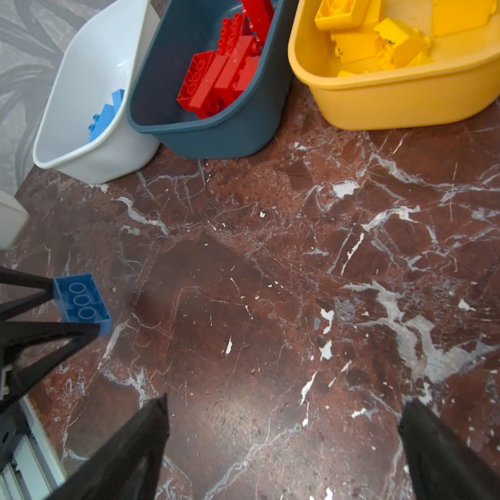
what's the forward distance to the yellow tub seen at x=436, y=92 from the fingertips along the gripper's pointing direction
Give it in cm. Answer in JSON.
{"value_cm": 13.9}

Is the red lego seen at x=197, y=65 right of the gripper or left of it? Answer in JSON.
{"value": "left"}

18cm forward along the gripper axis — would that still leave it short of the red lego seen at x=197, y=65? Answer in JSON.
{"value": true}

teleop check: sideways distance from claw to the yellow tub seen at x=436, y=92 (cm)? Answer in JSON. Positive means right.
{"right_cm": 10.2}

